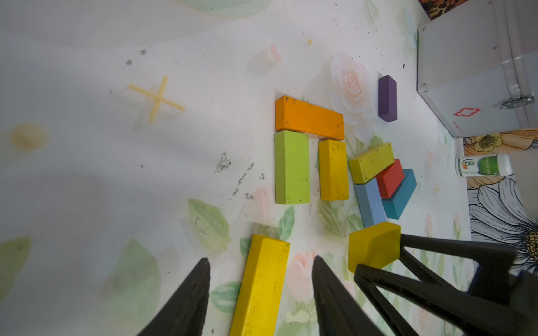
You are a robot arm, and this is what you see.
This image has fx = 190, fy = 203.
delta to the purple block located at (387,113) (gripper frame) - Right: 18.5 centimeters / up: 2.3 centimeters / forward: 21.7 centimeters.
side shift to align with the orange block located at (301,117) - Right: 3.6 centimeters.
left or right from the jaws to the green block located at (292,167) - Right.
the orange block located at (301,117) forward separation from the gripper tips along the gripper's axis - 11.4 centimeters.
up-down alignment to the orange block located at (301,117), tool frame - Up: 4.4 centimeters.
